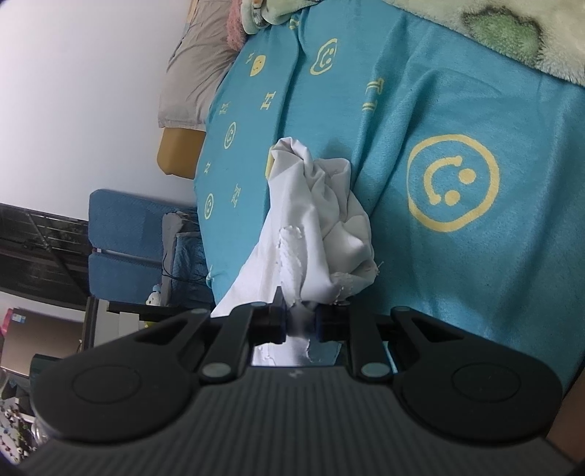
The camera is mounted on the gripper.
Depth-wise, which is further back, the teal sheet near (457, 121) or the surface at (228, 359)? Format: JSON
=> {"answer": "teal sheet near (457, 121)"}
is the surface at (139, 178) closer than 20 inches to the camera
Format: JSON
=> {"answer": false}
i need the depth for the surface at (193, 163)
Answer in inches. A rough figure will do. Format: JSON
=> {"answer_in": 43}
Along the viewing direction, how far away is the surface at (513, 216)? Answer in inches. A rough figure will do. Format: JSON
=> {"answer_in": 5}
Need depth of the surface at (74, 162) from the camera. Answer in inches. A rough figure will do. Format: JSON
=> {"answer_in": 39}
Please give distance of the surface at (74, 162) from the surface at (139, 178). Answer in inches. A rough figure will do. Format: JSON
=> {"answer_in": 15}
Distance of the surface at (141, 213) from the lens? Answer in inches. A rough figure will do. Format: JSON
=> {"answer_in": 49}
